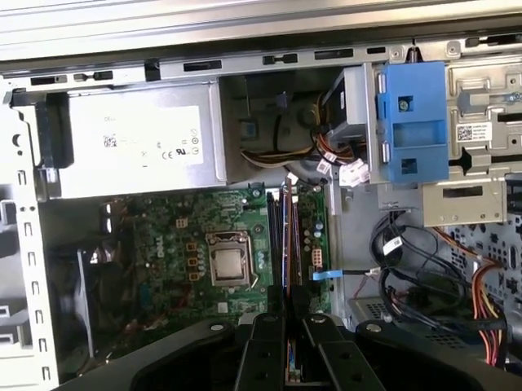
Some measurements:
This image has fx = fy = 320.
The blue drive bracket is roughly 4.5 cm across.
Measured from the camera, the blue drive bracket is 22.2 cm away.
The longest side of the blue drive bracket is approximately 8.1 cm.
